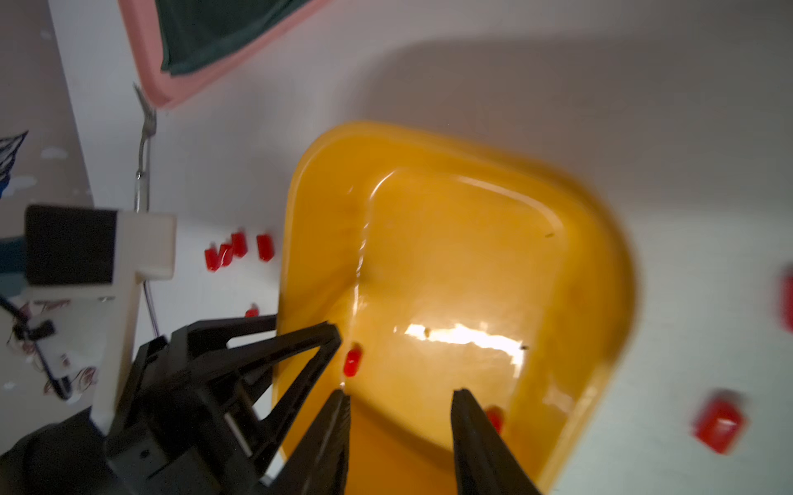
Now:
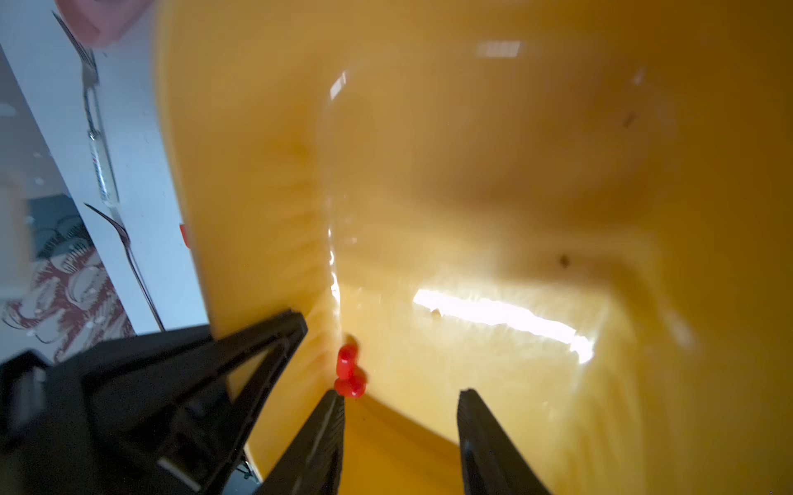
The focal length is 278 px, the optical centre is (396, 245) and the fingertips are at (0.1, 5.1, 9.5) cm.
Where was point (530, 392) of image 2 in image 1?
[483, 393]
